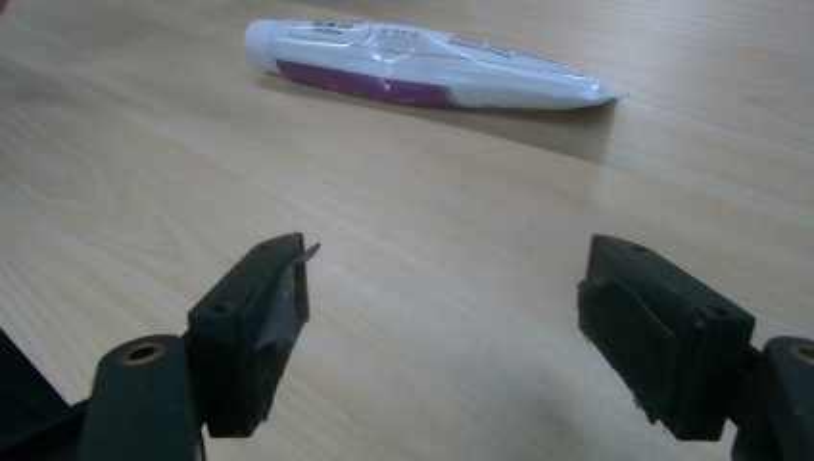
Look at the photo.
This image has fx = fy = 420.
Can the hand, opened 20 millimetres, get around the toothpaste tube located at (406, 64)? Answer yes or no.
no

